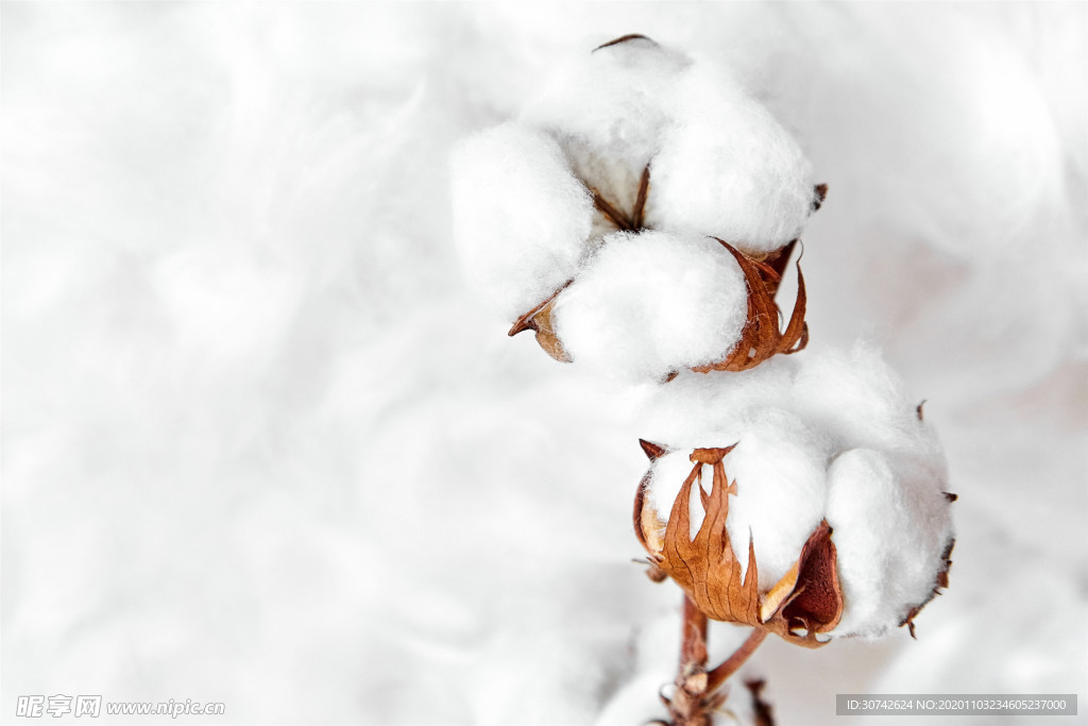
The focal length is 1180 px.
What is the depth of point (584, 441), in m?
0.267
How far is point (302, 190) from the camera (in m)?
0.246
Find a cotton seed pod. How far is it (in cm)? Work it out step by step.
Pixel: (811, 566)
Endpoints: (634, 523), (931, 596)
Size in pixels = √((931 - 634)² + (596 - 523)²) = 306 px
Physical size ≈ 4.7 cm
Depth = focal length × physical size / size in pixels = 1180 × 4.7 / 306 = 18.1 cm
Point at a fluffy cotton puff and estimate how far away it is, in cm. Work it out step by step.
Pixel: (516, 215)
Endpoints: (504, 125), (530, 308)
Size in pixels = √((530 - 504)² + (308 - 125)²) = 185 px
Physical size ≈ 3.0 cm
Depth = focal length × physical size / size in pixels = 1180 × 3.0 / 185 = 19.1 cm
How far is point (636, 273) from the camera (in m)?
0.182
